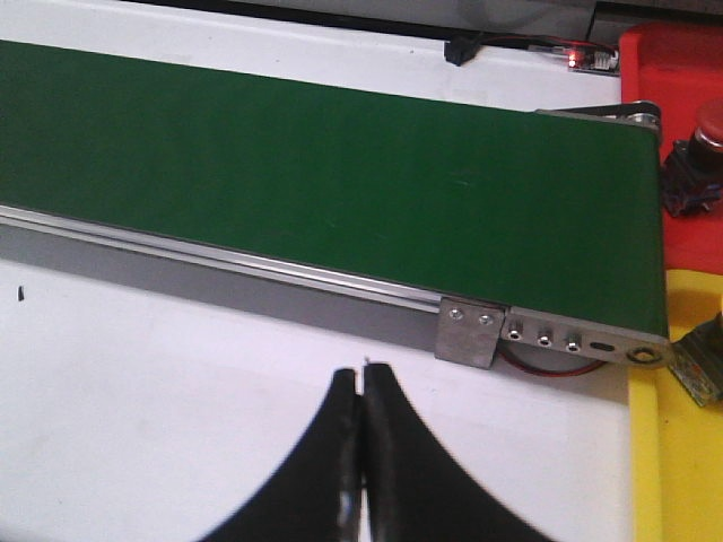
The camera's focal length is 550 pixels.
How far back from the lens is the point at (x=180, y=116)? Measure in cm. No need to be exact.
About 38 cm
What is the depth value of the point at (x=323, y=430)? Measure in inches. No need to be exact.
About 3 in
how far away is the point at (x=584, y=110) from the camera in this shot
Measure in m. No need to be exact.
About 0.37 m
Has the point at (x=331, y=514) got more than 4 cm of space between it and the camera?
Yep
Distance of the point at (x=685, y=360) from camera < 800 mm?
Yep
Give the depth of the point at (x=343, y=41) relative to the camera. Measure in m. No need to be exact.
About 0.54 m
